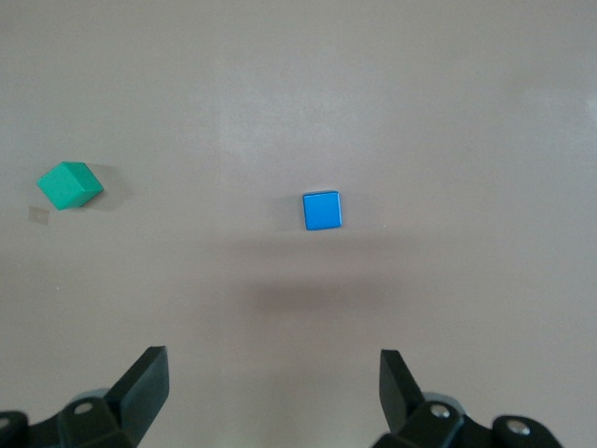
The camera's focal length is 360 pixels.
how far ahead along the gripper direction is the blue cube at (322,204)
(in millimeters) 346
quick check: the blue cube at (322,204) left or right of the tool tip right
